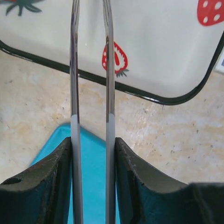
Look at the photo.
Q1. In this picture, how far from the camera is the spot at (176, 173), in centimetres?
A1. 27.9 cm.

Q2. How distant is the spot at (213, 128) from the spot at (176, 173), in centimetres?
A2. 7.6 cm.

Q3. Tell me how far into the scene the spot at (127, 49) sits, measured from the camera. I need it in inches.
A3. 9.4 in.

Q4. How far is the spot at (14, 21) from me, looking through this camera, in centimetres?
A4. 22.6 cm.

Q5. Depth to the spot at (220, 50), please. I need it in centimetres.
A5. 23.1 cm.

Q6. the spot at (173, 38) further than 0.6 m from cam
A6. Nope.

